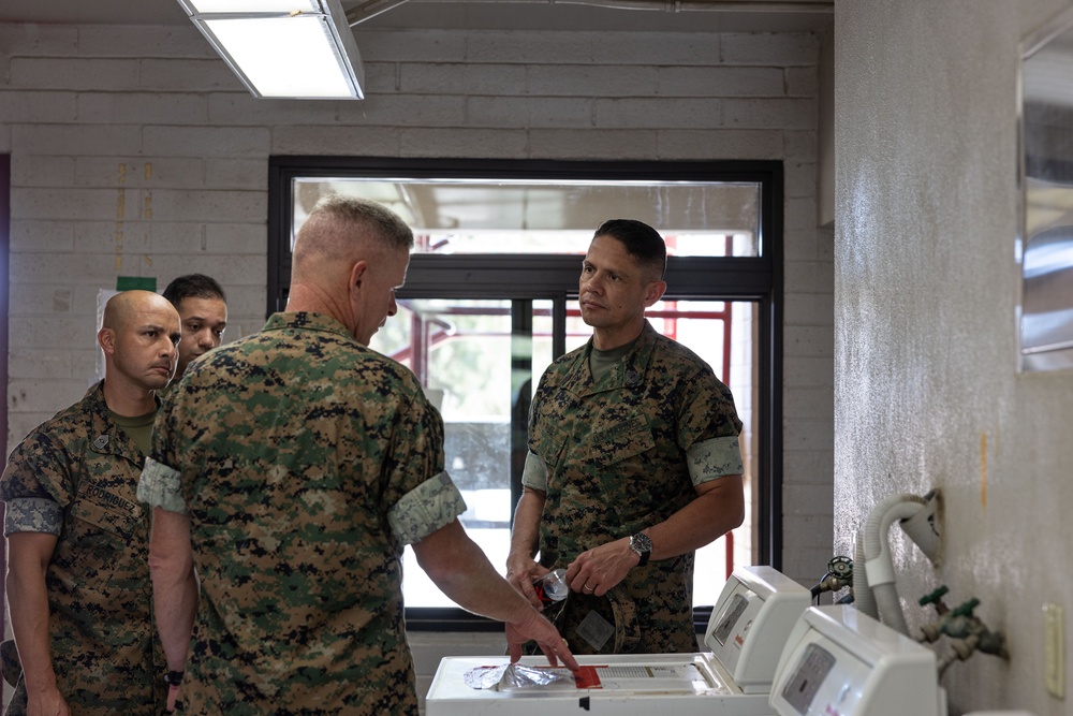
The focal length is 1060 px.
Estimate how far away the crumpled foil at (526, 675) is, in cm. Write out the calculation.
Opposite edges: (463, 677), (573, 677)
True span ≈ 20.2 cm
Span in pixels = 573 - 463 = 110 px
Distance = focal length * true span / span in pixels = 1060 * 20.2 / 110 = 194.7 cm
